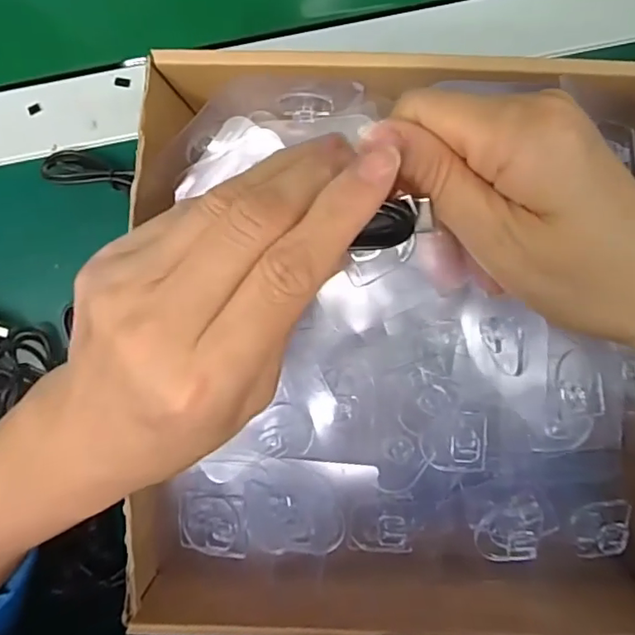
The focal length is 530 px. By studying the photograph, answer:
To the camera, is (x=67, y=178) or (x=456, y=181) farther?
(x=67, y=178)

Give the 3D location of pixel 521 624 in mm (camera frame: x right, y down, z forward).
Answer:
(85, 125, 236)

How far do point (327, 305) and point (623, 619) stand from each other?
181 mm

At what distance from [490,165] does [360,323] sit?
126 mm

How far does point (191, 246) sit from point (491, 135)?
0.093m

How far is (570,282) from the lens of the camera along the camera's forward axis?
6.00 inches

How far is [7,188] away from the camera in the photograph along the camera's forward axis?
320mm

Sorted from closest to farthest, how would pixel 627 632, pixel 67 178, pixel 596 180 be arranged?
pixel 596 180
pixel 627 632
pixel 67 178

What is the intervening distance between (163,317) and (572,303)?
11.9cm

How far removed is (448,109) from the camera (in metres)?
0.154

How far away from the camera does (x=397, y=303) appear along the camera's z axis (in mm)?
262

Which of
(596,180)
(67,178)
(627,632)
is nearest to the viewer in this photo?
(596,180)

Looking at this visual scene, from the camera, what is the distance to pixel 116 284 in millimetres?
159

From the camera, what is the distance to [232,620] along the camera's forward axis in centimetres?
24.9

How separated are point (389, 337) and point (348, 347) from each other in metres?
0.021

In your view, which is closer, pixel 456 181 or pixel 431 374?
pixel 456 181

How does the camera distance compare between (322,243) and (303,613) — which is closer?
(322,243)

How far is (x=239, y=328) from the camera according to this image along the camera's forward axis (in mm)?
149

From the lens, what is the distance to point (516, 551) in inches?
9.57

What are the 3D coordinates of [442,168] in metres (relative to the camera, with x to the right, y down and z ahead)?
(0.039, -0.047, 0.158)

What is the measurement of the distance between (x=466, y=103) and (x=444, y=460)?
0.161m

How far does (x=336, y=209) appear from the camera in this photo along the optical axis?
14.5 centimetres

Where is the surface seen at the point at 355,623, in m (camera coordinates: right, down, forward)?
(0.017, 0.124, 0.240)
